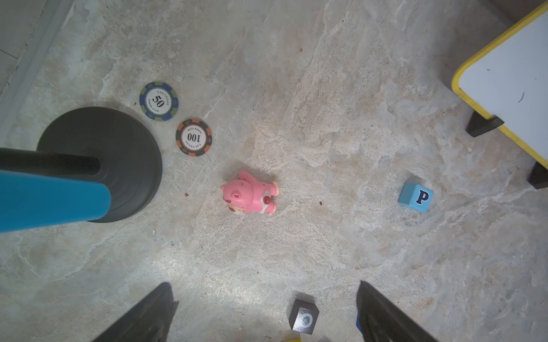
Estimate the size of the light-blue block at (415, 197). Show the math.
True size ≈ 3.1 cm
Edge pixels: (411, 209), (420, 185)
Size in pixels = sqrt((420 - 411)^2 + (209 - 185)^2) = 26 px
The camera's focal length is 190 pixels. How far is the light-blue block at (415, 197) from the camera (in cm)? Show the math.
Distance from the camera = focal length * true size / size in pixels = 190 * 3.1 / 26 = 22.7 cm
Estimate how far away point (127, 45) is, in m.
0.20
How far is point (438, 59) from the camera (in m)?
0.25
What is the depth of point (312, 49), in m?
0.23
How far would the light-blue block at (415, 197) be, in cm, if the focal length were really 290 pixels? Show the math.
Distance from the camera = focal length * true size / size in pixels = 290 * 3.1 / 26 = 34.6 cm
